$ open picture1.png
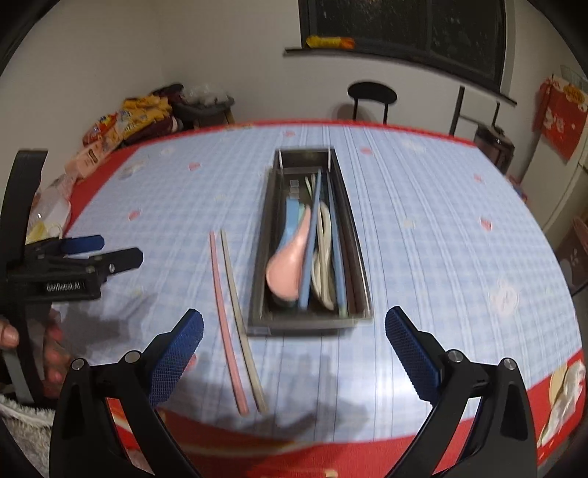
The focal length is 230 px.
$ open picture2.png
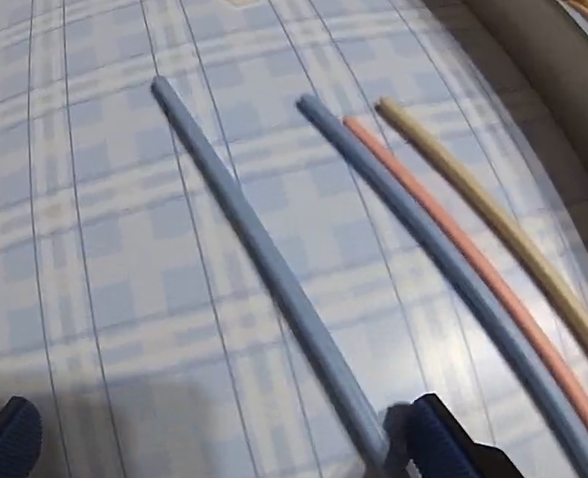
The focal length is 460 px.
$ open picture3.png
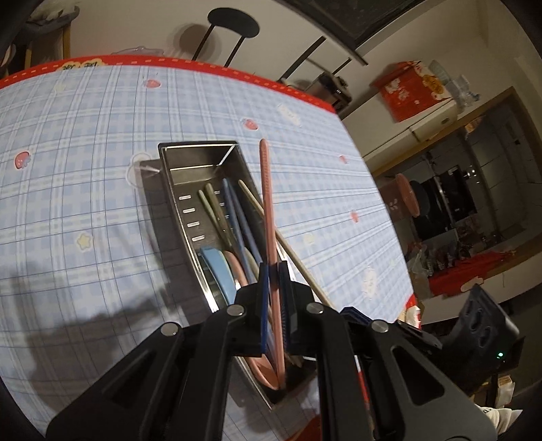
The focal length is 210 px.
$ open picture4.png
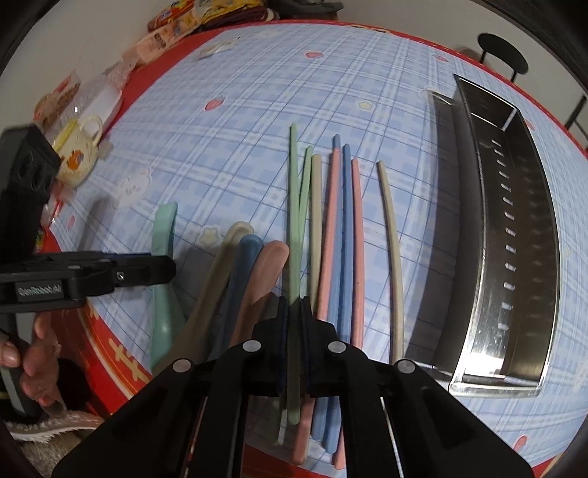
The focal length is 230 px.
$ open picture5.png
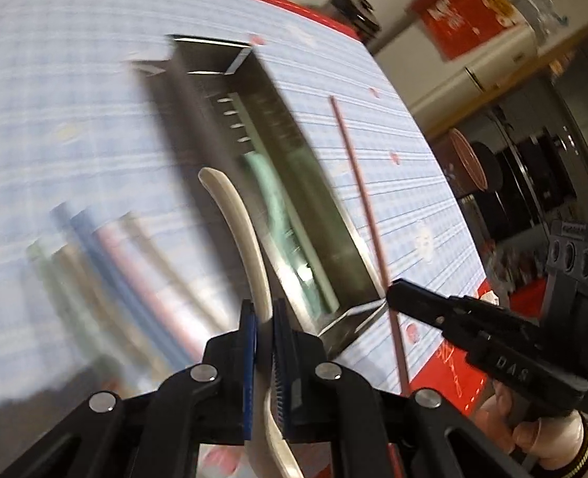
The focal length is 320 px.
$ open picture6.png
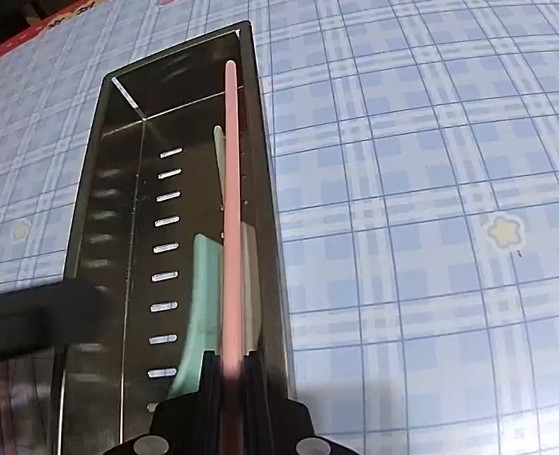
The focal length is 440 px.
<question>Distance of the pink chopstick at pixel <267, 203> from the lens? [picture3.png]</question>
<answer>140mm</answer>
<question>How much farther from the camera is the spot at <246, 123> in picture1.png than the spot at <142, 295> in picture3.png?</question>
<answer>400mm</answer>
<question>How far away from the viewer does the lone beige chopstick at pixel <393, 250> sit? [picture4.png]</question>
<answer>136mm</answer>
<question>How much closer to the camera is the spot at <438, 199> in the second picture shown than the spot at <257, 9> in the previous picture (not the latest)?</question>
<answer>277mm</answer>
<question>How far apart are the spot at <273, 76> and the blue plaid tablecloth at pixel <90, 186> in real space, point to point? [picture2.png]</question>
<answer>74mm</answer>
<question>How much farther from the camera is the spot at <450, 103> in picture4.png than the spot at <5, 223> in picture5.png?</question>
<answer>44mm</answer>
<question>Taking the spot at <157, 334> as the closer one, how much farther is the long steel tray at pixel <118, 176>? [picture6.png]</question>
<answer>32mm</answer>
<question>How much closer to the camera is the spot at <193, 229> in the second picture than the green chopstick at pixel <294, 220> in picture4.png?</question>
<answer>21mm</answer>
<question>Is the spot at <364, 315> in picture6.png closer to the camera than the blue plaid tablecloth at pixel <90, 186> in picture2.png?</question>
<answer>No</answer>
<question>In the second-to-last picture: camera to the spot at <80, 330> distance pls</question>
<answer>148mm</answer>
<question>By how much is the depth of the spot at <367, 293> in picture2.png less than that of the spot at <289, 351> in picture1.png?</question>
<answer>62mm</answer>
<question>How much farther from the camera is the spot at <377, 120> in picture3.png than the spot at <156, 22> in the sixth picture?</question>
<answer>1156mm</answer>
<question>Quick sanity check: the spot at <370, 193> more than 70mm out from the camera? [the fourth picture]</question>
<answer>Yes</answer>
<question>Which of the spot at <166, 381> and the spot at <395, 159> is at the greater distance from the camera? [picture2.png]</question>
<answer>The spot at <395, 159></answer>
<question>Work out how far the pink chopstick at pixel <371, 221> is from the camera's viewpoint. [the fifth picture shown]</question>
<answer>372mm</answer>
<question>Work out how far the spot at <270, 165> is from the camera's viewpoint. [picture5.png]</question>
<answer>293mm</answer>
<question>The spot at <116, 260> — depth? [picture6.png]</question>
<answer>205mm</answer>
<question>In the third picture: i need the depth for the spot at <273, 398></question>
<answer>151mm</answer>
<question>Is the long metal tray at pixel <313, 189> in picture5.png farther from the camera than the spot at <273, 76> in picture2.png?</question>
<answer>Yes</answer>
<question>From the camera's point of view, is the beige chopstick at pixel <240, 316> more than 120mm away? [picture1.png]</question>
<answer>Yes</answer>
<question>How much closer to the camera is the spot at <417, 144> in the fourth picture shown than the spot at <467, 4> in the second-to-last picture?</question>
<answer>1106mm</answer>
